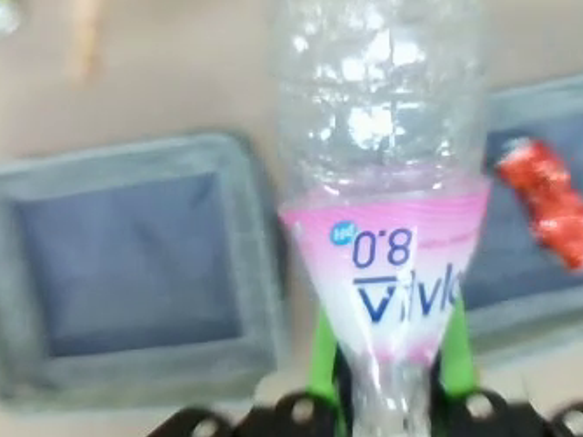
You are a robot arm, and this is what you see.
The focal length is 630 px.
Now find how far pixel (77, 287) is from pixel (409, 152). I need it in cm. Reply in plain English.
The estimated distance from pixel (77, 287) to pixel (409, 152) is 52.7 cm.
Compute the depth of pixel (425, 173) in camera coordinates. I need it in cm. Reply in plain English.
Relative to the camera, pixel (425, 173) sits at a depth of 11.5 cm.
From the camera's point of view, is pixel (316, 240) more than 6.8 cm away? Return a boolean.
true
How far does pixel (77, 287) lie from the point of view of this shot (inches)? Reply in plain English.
In this image, the depth of pixel (77, 287) is roughly 23.0 in.
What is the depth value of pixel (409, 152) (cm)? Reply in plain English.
In this image, the depth of pixel (409, 152) is roughly 11.5 cm.
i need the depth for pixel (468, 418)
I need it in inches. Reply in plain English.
From where the picture was taken, pixel (468, 418) is about 4.1 in away.
